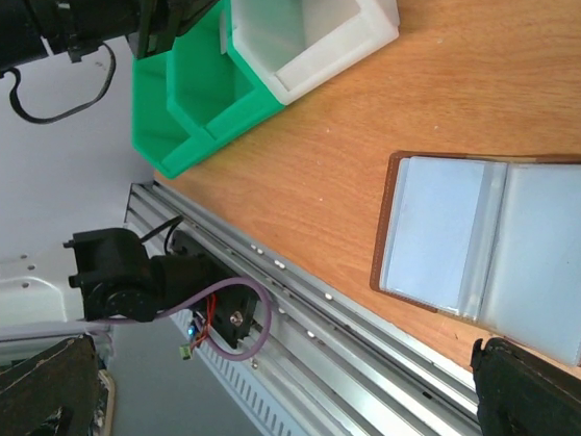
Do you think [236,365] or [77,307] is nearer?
[77,307]

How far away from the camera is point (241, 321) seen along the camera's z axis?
42.0 centimetres

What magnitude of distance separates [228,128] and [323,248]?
160mm

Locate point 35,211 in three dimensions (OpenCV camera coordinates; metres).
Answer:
(-0.408, -0.010, 0.641)

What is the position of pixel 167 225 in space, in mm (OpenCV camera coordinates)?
(-146, 9, 479)

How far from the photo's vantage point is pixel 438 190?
0.874 feet

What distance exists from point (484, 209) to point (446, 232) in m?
0.028

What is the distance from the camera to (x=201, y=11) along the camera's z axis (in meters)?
0.270

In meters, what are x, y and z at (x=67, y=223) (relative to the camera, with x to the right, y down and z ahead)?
(-0.377, 0.009, 0.678)

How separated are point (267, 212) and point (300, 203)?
0.050 meters

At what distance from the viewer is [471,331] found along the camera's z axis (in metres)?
0.254

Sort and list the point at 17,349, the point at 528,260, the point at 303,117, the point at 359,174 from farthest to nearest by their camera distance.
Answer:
the point at 17,349 → the point at 303,117 → the point at 359,174 → the point at 528,260

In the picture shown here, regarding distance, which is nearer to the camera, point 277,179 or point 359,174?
point 359,174

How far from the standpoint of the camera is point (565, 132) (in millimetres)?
222

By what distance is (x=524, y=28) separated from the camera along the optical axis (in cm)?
24.1

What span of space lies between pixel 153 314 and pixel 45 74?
0.415 m

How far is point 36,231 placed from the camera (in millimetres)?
653

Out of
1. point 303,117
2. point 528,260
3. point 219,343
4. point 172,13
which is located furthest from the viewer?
point 219,343

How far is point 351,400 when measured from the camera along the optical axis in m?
0.319

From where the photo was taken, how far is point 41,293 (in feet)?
1.153

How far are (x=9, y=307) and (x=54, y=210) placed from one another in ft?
1.168

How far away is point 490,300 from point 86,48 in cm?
28.6
